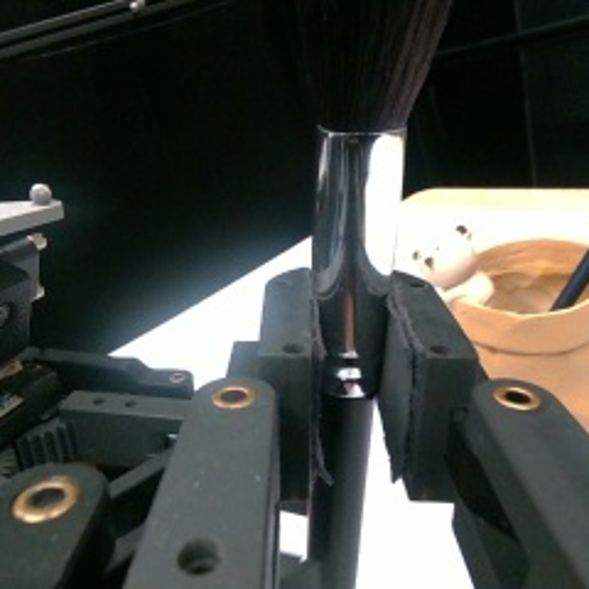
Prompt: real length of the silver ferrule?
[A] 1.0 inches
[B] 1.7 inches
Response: [B]

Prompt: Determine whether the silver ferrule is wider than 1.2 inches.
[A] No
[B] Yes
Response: [A]

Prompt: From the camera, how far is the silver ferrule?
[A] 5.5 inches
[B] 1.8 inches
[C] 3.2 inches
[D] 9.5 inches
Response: [C]

